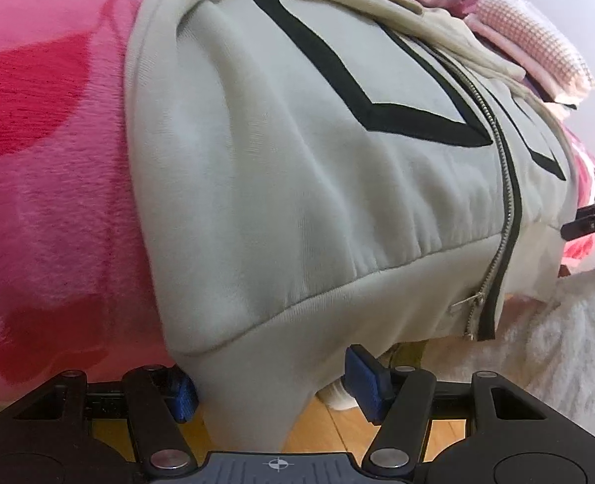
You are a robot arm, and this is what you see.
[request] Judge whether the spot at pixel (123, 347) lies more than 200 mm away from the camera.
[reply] no
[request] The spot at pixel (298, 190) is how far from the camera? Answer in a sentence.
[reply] In camera coordinates, the spot at pixel (298, 190) has a depth of 110 mm.
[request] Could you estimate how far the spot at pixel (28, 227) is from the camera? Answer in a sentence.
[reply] Looking through the camera, the spot at pixel (28, 227) is about 75 mm away.
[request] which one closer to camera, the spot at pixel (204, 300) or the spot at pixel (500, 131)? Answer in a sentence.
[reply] Of the spot at pixel (204, 300) and the spot at pixel (500, 131), nearest the camera position is the spot at pixel (204, 300).
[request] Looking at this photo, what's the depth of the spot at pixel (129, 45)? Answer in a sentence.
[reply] From where the picture was taken, the spot at pixel (129, 45) is about 92 mm away.
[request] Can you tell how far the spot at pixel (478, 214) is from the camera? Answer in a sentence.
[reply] The estimated depth of the spot at pixel (478, 214) from the camera is 178 mm.
